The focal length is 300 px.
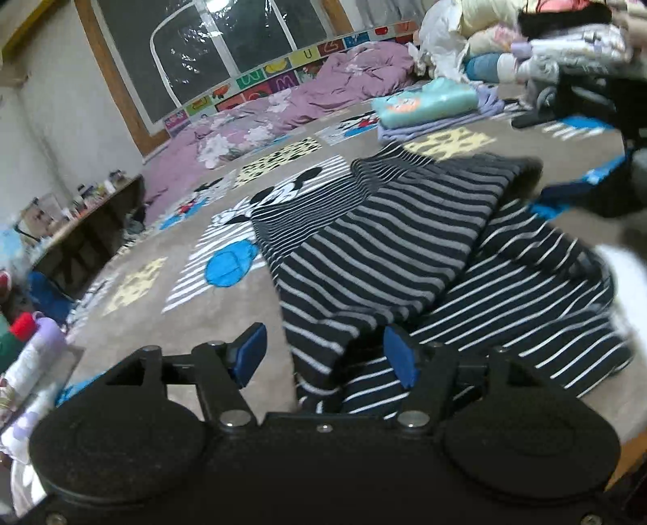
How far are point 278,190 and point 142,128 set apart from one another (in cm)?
165.6

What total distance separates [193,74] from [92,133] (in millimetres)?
839

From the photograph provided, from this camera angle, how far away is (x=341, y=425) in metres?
0.06

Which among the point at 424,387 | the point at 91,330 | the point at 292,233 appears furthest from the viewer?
the point at 91,330

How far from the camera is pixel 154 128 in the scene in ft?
5.19

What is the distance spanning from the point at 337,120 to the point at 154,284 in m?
0.91

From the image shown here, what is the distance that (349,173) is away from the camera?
0.44 meters

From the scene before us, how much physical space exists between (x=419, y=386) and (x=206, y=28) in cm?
205.9

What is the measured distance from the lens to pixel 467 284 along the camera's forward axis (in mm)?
188

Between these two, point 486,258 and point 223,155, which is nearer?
point 486,258

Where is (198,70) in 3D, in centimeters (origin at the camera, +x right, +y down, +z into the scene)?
(-77.6, -115.9, 145.4)

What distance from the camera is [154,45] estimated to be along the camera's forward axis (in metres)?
1.30

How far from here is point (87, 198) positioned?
1474 mm

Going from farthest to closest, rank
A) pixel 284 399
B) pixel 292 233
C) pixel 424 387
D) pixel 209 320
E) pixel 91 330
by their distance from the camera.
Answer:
pixel 91 330, pixel 292 233, pixel 209 320, pixel 284 399, pixel 424 387

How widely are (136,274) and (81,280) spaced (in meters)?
1.60

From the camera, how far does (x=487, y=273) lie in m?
0.19

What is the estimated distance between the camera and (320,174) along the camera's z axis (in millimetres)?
526

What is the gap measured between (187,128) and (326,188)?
1499 mm

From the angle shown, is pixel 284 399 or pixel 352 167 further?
pixel 352 167

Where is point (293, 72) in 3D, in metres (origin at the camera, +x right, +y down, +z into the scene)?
(-0.188, -1.120, 1.541)

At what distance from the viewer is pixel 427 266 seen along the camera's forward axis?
19.7 centimetres

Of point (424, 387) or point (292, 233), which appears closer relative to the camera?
point (424, 387)

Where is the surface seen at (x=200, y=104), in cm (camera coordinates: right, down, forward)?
(-75.6, -93.8, 153.8)
